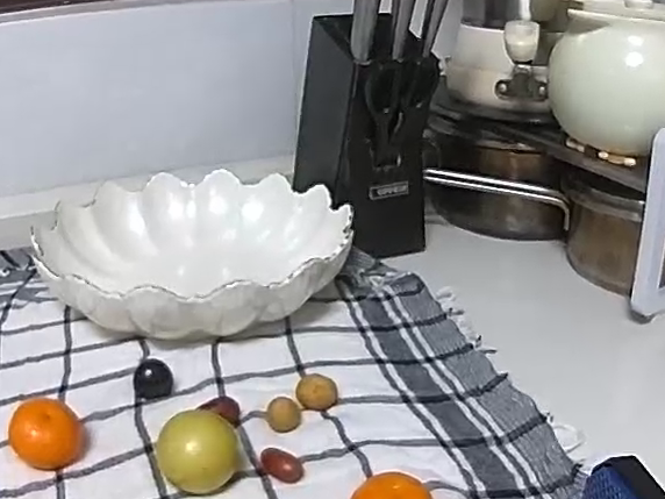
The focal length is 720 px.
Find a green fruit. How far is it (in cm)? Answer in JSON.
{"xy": [197, 444], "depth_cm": 38.5}
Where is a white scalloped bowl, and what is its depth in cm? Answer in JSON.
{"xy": [216, 256], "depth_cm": 69.6}
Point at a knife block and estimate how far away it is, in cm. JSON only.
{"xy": [365, 172], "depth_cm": 67.2}
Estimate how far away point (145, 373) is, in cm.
48.6
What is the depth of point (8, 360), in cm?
53.8
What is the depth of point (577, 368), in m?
0.508
